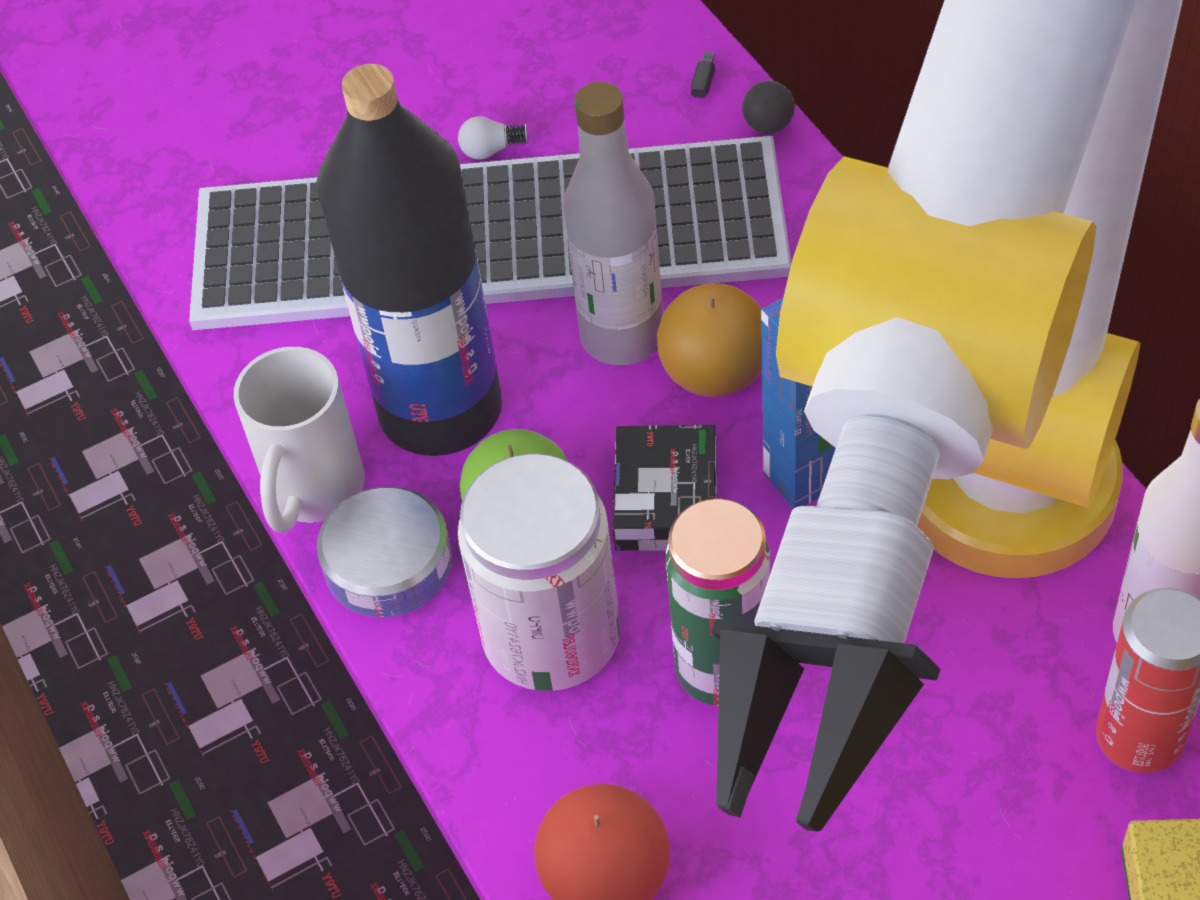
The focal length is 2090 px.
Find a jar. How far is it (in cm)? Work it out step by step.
Position in the image: (540, 571)
Endpoints: (468, 582), (611, 562)
Size in pixels = √((611 - 468)² + (582 - 562)²) = 144 px
Real size ≈ 8.6 cm
Distance from the camera = focal length × real size / size in pixels = 2090 × 8.6 / 144 = 124.8 cm
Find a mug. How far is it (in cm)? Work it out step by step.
Position in the image: (303, 451)
Endpoints: (274, 350), (322, 520)
Size in pixels = √((322 - 274)² + (520 - 350)²) = 177 px
Real size ≈ 12.1 cm
Distance from the camera = focal length × real size / size in pixels = 2090 × 12.1 / 177 = 142.9 cm
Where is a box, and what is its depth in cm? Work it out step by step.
Position in the image: (659, 480)
Endpoints: (664, 425), (664, 549)
Size in pixels = 549 - 425 = 124 px
Real size ≈ 8.7 cm
Distance from the camera = focal length × real size / size in pixels = 2090 × 8.7 / 124 = 146.6 cm
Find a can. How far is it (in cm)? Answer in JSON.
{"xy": [1152, 682], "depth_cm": 116.7}
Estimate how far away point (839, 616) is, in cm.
87.6
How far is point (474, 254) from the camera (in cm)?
132.4
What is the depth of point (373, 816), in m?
2.05
